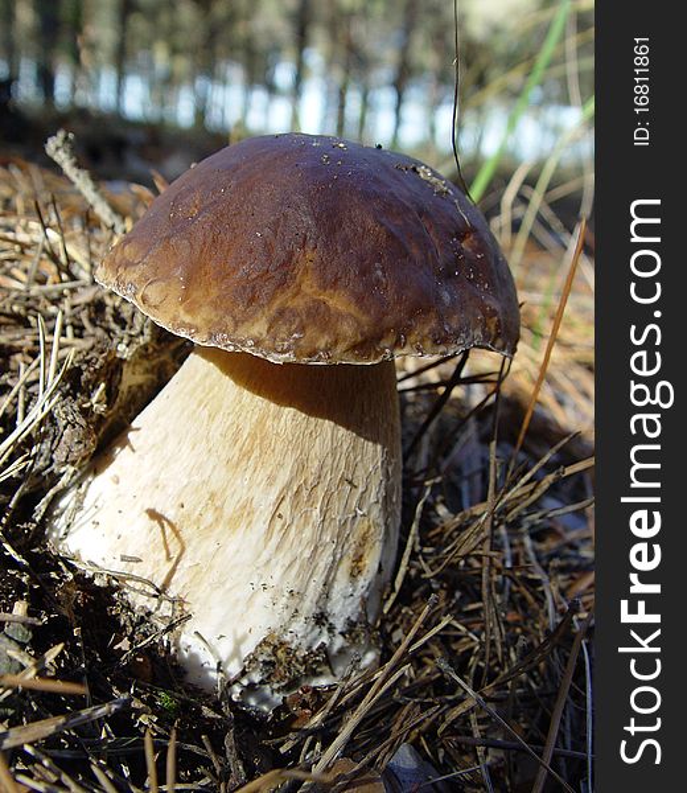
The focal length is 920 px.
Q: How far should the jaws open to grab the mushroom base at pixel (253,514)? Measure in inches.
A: 3.1 in.
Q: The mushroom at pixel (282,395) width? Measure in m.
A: 0.084 m.
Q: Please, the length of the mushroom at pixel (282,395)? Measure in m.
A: 0.141 m.
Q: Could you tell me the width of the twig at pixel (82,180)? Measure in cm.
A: 0.6 cm.
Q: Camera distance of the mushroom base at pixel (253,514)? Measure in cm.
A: 23.3 cm.
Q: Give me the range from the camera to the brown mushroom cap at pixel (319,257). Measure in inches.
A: 8.0 in.
